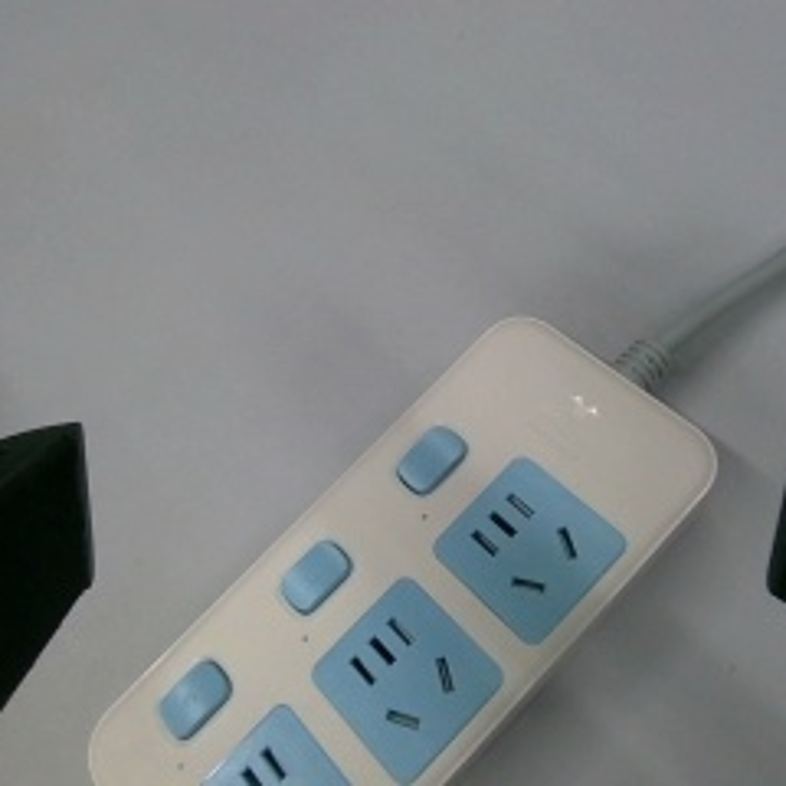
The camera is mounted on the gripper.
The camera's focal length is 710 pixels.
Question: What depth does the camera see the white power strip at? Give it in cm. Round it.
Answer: 17 cm

